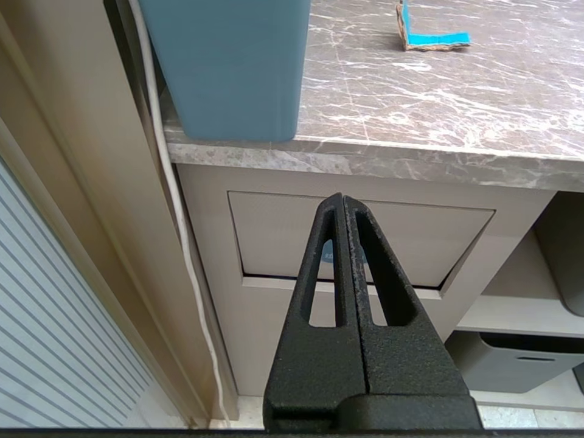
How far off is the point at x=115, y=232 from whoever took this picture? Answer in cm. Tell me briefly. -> Relative to the camera, the point at x=115, y=232 sits at a depth of 44.6 cm.
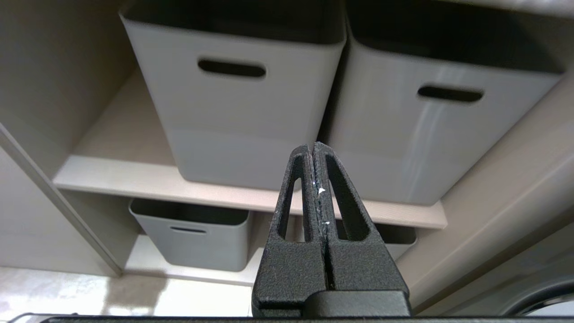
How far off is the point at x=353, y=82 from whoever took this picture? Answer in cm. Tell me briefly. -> Relative to the camera, the point at x=353, y=82 sits at a depth of 35.1 cm.
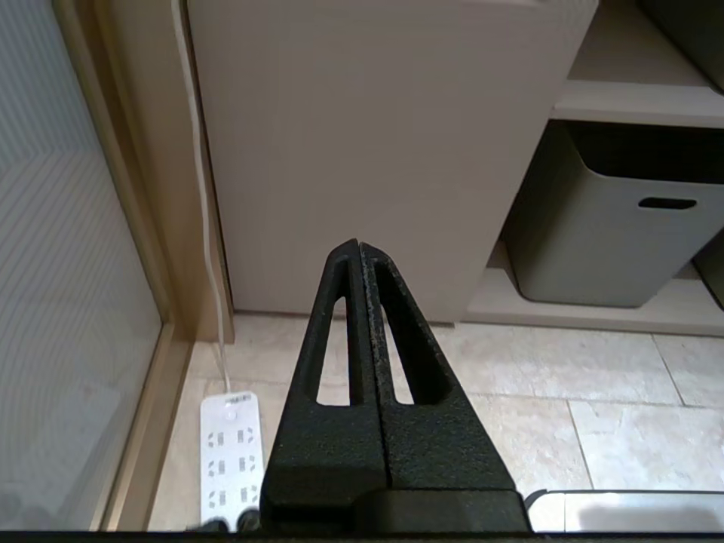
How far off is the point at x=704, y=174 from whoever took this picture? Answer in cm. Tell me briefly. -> Relative to the camera, the point at x=704, y=174 sits at a depth of 81.8 cm.
